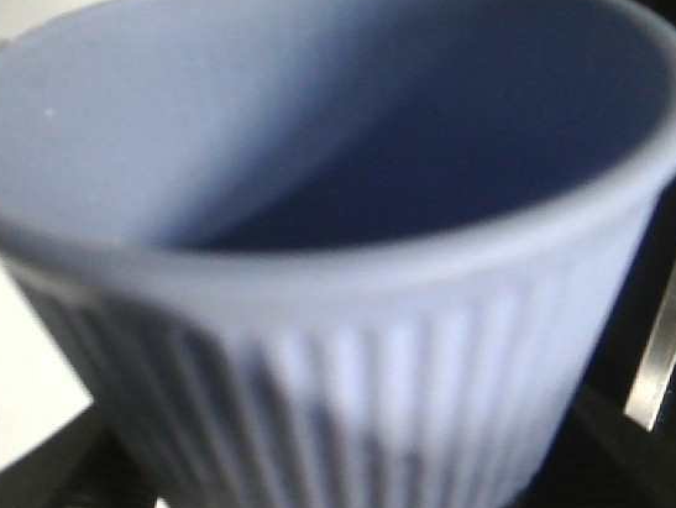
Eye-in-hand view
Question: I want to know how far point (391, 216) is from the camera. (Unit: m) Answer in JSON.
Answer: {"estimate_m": 0.127}

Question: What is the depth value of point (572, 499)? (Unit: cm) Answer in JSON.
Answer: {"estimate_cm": 8.7}

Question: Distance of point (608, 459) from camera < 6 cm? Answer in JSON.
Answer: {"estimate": false}

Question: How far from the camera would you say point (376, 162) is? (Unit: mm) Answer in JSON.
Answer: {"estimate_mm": 123}

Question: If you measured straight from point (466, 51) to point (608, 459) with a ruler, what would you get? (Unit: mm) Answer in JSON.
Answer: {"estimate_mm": 68}

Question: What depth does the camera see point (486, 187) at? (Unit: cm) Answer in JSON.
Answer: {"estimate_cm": 11.0}

